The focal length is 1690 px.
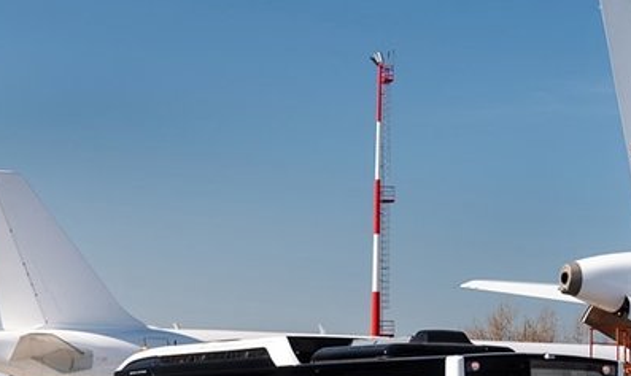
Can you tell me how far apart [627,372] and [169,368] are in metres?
13.3

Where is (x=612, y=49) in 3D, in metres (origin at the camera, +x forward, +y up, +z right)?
(30.86, 2.48, 5.34)

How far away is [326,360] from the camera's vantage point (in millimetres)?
23509

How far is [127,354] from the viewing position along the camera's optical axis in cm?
5406

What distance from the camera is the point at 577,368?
866 inches

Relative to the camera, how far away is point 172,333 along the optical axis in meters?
59.3

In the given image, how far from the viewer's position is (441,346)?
22.3m

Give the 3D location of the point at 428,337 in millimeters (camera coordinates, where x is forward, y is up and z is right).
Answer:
(23065, -2032, 1529)

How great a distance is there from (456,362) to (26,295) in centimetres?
3583

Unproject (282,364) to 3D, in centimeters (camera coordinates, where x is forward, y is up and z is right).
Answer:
(2428, -254, -48)

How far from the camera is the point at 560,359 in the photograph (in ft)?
72.0

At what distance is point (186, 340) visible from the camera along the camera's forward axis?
58.8 metres

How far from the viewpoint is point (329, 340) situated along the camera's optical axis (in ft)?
82.0

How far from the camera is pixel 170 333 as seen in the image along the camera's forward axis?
194 ft
